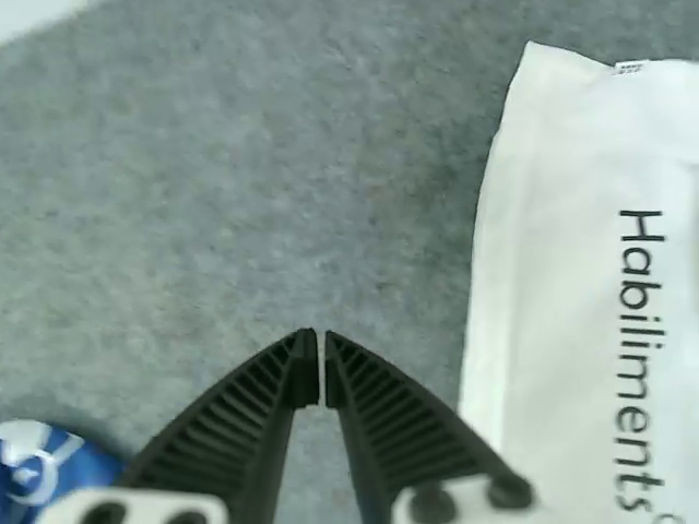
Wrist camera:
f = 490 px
Euclidean the surface at [334, 226]–the surface at [145, 505] (m):
0.196
range the surface at [565, 369] to the surface at [498, 146] (m):
0.113
distance from camera to the surface at [639, 347] (m):
0.226
camera-to-surface at [334, 226] distance (m):
0.258
the surface at [104, 62] to the surface at [639, 347] straight line (m):
0.329
